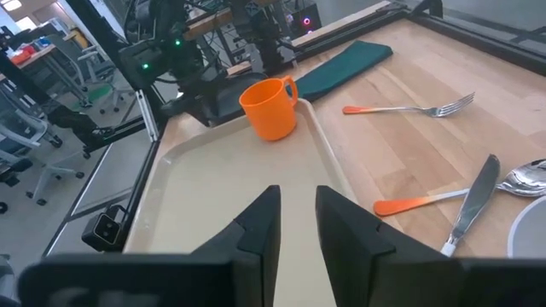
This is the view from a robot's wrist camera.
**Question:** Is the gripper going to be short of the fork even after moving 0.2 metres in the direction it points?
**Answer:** Yes

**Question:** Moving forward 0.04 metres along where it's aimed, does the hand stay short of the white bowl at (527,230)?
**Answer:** Yes

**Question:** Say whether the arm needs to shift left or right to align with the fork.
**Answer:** right

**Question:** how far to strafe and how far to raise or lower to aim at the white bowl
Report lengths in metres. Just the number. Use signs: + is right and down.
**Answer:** [+0.188, +0.076]

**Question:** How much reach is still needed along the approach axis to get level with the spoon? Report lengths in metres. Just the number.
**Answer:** 0.161

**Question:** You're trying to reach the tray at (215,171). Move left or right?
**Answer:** left

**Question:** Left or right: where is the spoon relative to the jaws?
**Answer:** right

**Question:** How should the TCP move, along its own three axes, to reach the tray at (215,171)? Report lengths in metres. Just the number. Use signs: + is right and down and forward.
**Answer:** [-0.121, +0.169, +0.392]

